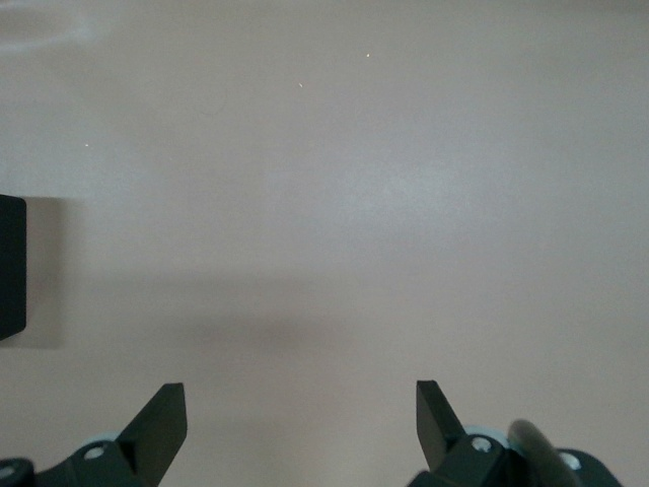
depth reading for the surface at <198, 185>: 0.634 metres
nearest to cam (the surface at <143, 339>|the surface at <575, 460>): The surface at <575, 460>
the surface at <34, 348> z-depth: 0.658 metres
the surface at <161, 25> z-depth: 0.623 metres
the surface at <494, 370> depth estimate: 0.633 metres
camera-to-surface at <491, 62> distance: 0.608 metres
